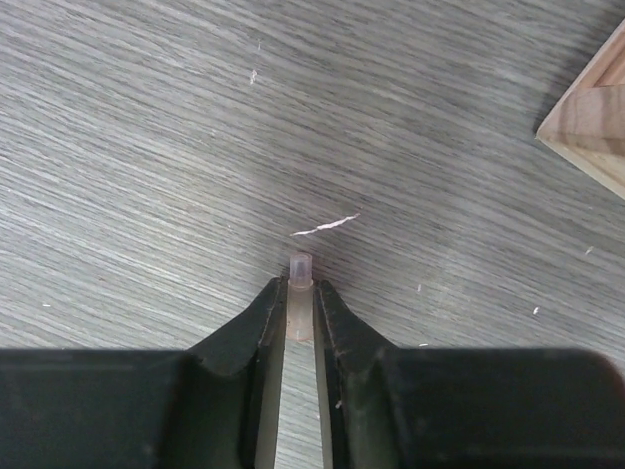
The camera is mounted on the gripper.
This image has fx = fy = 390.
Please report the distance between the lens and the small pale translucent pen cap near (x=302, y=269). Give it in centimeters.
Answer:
From the lens, the small pale translucent pen cap near (x=302, y=269) is about 15 cm away.
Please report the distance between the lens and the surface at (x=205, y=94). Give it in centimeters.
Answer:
From the lens, the surface at (x=205, y=94) is about 13 cm away.
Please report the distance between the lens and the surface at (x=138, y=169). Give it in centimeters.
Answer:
From the lens, the surface at (x=138, y=169) is about 14 cm away.
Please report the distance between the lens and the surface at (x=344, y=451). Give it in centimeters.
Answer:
From the lens, the surface at (x=344, y=451) is about 6 cm away.
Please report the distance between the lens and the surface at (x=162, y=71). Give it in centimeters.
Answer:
From the lens, the surface at (x=162, y=71) is about 13 cm away.
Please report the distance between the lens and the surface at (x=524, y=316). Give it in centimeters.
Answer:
From the lens, the surface at (x=524, y=316) is about 15 cm away.
